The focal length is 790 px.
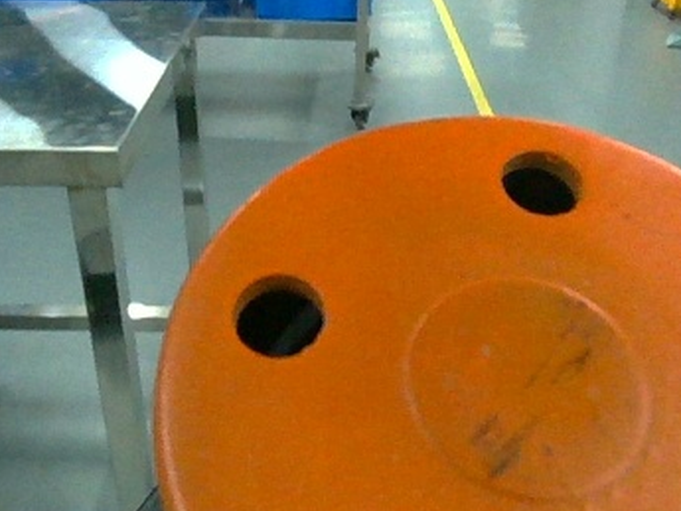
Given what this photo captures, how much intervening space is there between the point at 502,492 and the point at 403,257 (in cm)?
2.6

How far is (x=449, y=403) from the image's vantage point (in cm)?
7.7

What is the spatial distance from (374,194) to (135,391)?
0.86m

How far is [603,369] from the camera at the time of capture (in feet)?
0.26

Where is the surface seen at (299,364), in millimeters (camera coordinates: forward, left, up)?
(80, 4, -11)

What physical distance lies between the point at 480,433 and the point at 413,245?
0.84 inches

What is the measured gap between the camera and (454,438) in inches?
2.94

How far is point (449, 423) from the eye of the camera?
76mm

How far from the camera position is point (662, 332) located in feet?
0.26

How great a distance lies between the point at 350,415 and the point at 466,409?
0.01 m

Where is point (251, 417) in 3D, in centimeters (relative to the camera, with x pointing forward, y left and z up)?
(7.6, 0.9, -1.6)

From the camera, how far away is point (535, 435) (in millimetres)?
74

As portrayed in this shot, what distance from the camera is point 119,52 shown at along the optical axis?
1017 millimetres

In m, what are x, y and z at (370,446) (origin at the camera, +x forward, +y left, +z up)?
(0.075, -0.003, -0.018)

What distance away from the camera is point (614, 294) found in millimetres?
82

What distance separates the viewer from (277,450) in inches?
2.92
